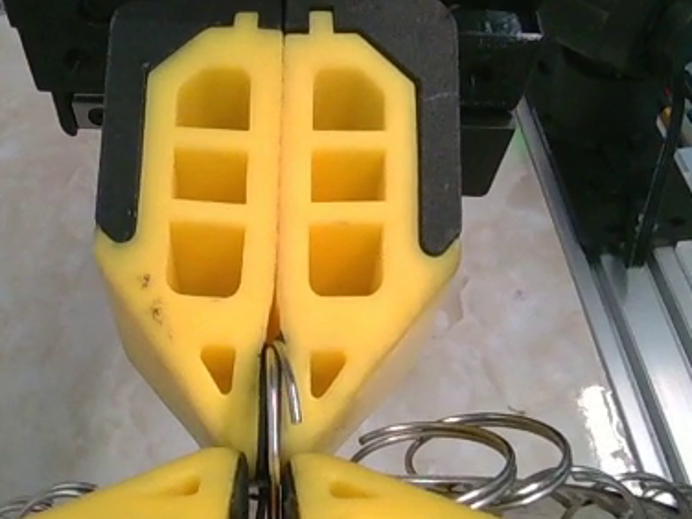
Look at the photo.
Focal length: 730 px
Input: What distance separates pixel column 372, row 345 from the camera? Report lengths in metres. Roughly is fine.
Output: Close to 0.10 metres.
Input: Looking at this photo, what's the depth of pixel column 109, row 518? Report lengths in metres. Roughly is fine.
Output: 0.07 metres.
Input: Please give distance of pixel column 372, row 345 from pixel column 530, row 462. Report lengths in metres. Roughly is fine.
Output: Approximately 0.30 metres.
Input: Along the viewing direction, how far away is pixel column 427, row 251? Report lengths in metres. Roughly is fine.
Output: It's roughly 0.10 metres from the lens.
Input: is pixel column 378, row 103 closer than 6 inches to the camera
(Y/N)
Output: Y
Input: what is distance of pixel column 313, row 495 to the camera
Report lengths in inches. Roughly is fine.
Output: Approximately 3 inches.
